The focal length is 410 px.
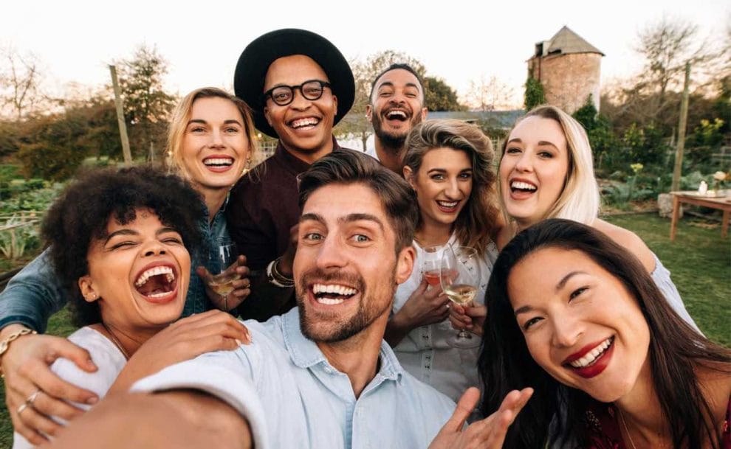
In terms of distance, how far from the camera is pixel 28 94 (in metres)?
14.2

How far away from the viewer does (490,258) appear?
3.30m

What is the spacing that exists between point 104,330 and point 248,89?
2.22 metres

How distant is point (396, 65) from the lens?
4.98 meters

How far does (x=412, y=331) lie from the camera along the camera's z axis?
9.86 feet

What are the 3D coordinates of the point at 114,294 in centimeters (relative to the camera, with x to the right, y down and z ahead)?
(-126, 35, 206)

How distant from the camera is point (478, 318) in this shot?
2.72 meters

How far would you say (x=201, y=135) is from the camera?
308cm

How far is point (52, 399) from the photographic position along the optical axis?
60.4 inches

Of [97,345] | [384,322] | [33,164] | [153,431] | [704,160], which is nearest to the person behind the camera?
[153,431]

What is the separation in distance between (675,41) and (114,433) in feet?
114

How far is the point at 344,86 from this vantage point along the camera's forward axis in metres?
3.63

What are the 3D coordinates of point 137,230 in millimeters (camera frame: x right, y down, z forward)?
(-1209, 31, 2180)

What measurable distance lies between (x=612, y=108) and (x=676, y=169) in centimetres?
2022

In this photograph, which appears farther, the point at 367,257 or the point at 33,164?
the point at 33,164

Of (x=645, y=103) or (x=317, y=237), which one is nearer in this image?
(x=317, y=237)

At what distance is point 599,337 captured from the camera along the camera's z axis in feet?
5.89

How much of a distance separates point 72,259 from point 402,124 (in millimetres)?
3498

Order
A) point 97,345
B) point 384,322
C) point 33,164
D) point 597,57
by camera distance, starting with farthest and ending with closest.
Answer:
point 597,57 → point 33,164 → point 384,322 → point 97,345

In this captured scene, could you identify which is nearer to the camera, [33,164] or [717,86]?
[33,164]

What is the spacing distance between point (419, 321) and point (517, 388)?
0.73 meters

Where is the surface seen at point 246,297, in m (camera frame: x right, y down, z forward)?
(-0.87, 0.54, 3.01)

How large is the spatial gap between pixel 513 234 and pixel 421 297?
112 cm
